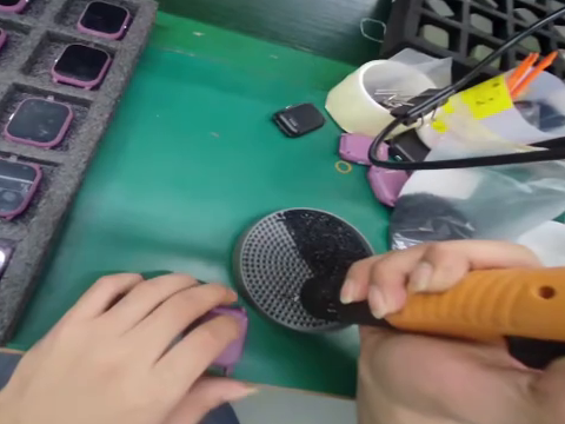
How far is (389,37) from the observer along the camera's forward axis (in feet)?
1.48

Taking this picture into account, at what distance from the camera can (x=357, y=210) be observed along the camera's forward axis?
1.226 feet

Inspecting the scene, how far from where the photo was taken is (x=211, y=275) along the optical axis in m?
0.30

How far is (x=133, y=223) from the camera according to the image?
0.28m

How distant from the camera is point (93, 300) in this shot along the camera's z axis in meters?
0.22

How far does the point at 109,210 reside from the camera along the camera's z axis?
27.4 cm

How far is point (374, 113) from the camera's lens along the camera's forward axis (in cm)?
35.1

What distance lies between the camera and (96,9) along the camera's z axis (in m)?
0.26

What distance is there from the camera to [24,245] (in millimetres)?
201

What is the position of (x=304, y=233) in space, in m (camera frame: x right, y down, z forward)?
(0.015, 0.021, 0.325)

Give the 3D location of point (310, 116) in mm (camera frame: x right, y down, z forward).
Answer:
(27, -119, 357)
